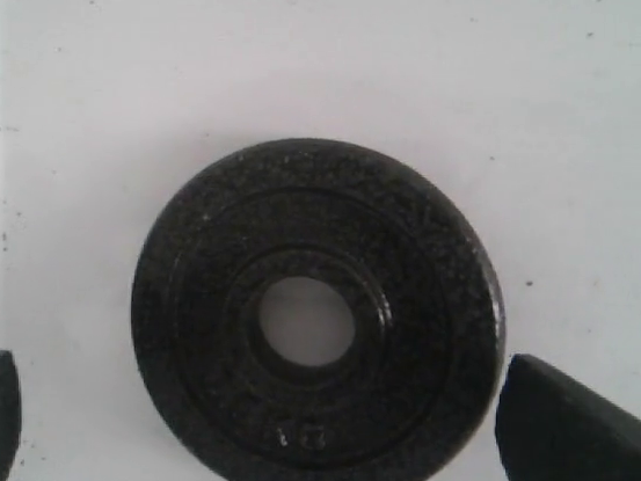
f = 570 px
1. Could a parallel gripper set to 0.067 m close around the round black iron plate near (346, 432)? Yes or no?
No
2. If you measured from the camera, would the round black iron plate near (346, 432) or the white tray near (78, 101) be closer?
The round black iron plate
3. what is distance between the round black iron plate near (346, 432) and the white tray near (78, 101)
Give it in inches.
4.4 in
